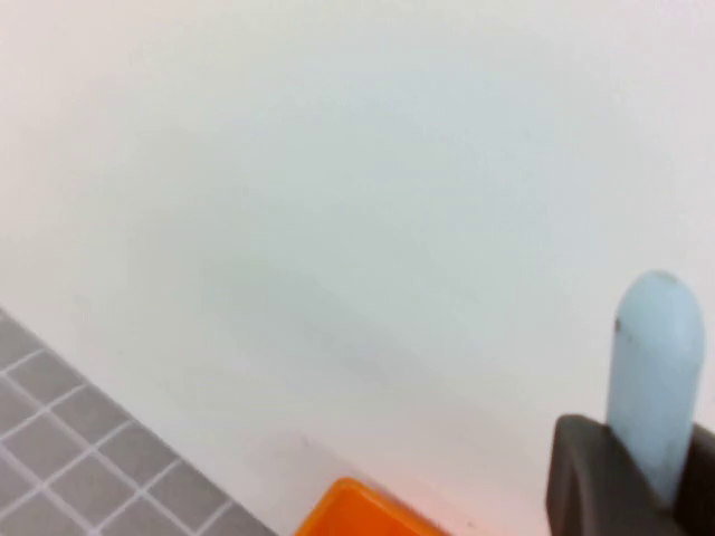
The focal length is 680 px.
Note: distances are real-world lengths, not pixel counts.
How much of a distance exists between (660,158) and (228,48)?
0.202m

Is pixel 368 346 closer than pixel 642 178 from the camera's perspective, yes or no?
No

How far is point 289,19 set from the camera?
1.007 feet

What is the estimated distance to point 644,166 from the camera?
25.5 cm

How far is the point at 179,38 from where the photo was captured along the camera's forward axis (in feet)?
1.126

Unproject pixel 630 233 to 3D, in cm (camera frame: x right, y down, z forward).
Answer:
(10.8, -1.9, 26.7)

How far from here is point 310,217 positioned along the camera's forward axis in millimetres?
344

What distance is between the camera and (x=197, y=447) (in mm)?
476

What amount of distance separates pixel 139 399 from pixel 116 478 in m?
0.059

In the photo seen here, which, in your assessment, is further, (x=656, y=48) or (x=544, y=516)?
(x=544, y=516)

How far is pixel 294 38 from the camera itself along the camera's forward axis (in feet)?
1.014

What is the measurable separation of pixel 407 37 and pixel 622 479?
0.230 meters

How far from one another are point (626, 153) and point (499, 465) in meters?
0.169

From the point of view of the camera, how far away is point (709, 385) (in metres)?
0.276

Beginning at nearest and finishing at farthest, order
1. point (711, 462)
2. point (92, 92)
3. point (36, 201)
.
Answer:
point (711, 462), point (92, 92), point (36, 201)

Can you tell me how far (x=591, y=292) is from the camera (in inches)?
11.19

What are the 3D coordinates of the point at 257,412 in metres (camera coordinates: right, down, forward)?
(-0.061, 0.081, 0.427)

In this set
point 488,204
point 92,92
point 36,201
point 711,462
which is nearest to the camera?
point 711,462

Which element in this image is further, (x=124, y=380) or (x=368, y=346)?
(x=124, y=380)

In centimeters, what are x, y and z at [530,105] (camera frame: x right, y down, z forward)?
(6.9, -7.0, 26.7)

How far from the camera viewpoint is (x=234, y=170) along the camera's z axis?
1.175ft

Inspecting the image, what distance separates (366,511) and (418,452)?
0.042 meters

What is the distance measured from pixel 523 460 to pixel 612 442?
0.246 m
